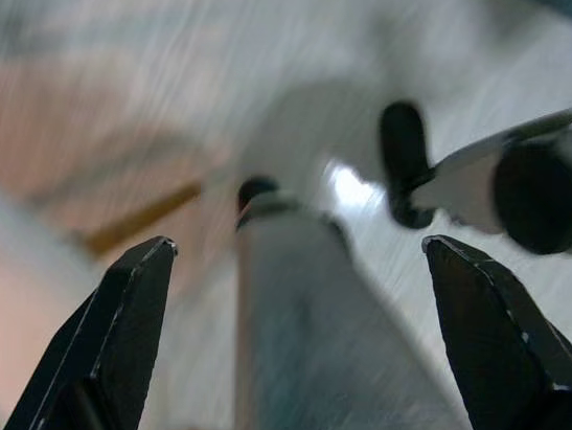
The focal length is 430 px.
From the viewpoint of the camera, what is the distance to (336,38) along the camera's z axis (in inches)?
23.28

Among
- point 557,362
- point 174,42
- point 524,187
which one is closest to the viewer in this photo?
point 557,362

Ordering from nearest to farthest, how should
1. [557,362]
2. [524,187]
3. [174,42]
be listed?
1. [557,362]
2. [524,187]
3. [174,42]

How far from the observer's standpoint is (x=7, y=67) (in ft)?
1.85

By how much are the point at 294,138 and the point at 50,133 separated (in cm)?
34.4

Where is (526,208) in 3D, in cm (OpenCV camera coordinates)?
(17.0, -0.5, 30.5)

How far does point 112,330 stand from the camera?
0.07 m

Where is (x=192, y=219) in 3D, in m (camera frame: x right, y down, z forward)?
(-0.136, 0.006, 0.619)

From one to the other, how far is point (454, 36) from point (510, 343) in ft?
2.06

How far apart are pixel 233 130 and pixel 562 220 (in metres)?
0.43

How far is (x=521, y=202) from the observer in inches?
12.13

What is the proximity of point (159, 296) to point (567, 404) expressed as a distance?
0.265 ft

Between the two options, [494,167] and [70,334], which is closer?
[70,334]

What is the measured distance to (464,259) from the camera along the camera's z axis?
0.309 feet

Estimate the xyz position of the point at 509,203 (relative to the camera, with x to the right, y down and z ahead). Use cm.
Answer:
(16.6, -0.9, 32.0)

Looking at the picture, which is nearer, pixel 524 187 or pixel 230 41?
pixel 524 187

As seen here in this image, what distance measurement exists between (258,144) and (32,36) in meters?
0.34

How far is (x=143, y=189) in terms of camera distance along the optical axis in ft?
1.99

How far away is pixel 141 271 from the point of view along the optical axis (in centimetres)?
8.6

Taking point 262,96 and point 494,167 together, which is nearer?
point 494,167

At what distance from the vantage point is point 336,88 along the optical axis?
604 mm

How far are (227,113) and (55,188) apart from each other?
0.27 meters

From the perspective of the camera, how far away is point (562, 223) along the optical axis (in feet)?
0.92
